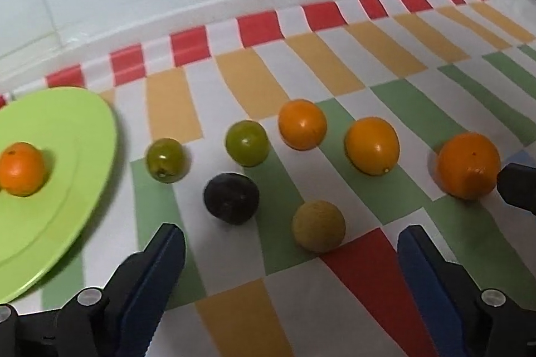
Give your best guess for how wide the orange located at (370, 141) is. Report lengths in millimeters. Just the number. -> 32
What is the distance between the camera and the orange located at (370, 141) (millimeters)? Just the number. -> 196
